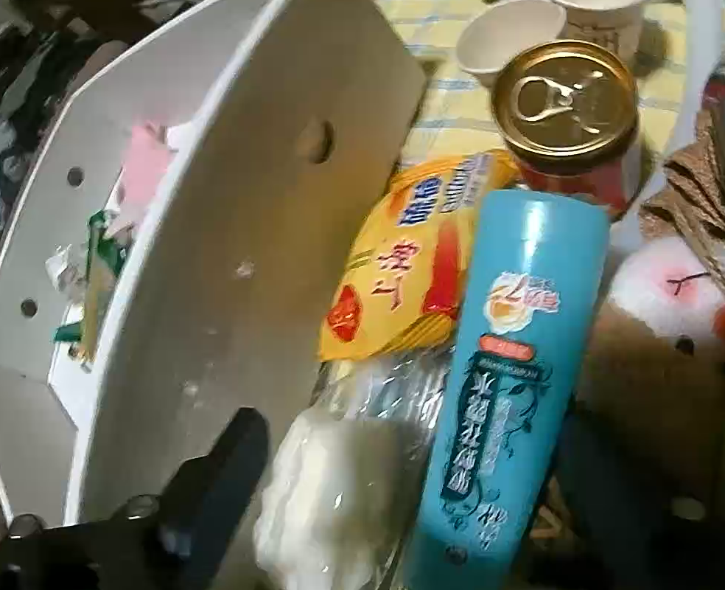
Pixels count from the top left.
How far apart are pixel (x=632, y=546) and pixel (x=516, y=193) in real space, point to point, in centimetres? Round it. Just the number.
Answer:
9
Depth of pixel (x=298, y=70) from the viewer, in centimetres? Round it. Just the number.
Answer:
16
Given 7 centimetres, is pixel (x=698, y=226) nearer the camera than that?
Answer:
No.
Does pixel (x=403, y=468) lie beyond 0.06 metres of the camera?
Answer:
Yes.
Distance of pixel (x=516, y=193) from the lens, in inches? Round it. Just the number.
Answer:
4
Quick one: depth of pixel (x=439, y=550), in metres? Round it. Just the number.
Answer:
0.12
